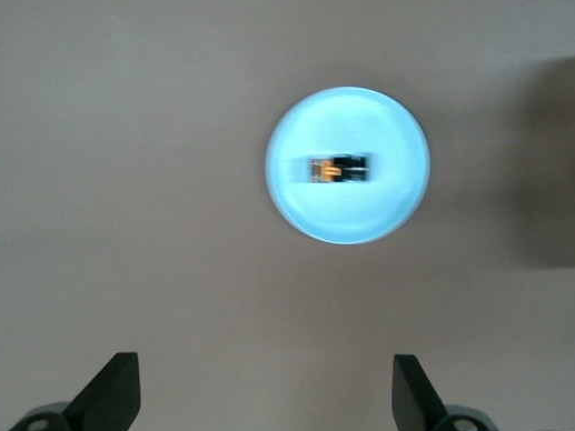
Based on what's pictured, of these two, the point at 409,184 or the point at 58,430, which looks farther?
the point at 409,184

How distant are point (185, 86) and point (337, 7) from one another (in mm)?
196

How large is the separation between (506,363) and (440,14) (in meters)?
0.461

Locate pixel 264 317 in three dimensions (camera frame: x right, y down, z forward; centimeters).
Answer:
(-3.1, 13.8, 58.4)

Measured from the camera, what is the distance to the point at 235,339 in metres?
0.595

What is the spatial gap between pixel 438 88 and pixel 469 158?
0.303 feet

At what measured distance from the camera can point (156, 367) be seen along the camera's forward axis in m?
0.612

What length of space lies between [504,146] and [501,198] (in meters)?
0.064

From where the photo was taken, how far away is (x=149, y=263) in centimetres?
57.1

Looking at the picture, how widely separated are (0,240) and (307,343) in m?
0.434

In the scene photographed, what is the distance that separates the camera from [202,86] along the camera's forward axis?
508 millimetres

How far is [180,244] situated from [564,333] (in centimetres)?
52.5

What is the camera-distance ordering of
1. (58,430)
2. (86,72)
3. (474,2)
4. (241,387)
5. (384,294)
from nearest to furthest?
(58,430) < (474,2) < (86,72) < (384,294) < (241,387)

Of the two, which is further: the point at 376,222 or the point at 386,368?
the point at 386,368

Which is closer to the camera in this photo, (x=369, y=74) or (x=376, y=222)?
(x=369, y=74)

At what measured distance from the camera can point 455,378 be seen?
59.6 centimetres

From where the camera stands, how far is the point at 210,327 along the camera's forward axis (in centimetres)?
59.2

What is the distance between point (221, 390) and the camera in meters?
0.618

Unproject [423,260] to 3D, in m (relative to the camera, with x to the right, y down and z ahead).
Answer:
(0.175, 0.058, 0.552)

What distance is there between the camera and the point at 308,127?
1.675 ft

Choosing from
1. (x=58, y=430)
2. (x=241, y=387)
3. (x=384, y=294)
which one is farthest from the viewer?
(x=241, y=387)

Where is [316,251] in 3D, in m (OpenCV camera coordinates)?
(0.037, 0.047, 0.556)

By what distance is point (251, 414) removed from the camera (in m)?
0.626
